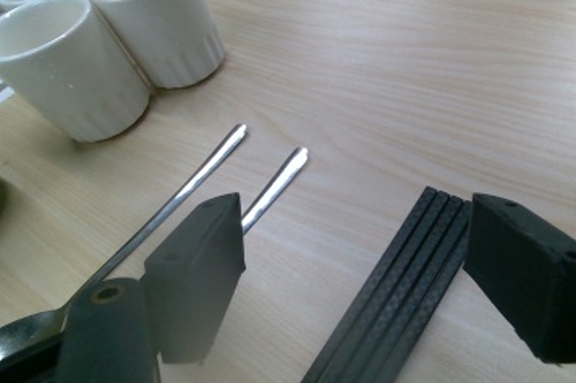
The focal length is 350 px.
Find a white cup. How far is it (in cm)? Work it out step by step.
Pixel: (52, 52)
Edges: (24, 98), (114, 38)
Span in the image = √((114 - 24)² + (98 - 38)²) = 108 px
Actual span ≈ 6.0 cm
Distance = focal length · actual span / span in the image = 350 · 6.0 / 108 = 19.4 cm
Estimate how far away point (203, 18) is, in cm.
22.6
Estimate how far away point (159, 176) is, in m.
0.21
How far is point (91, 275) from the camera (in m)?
0.18
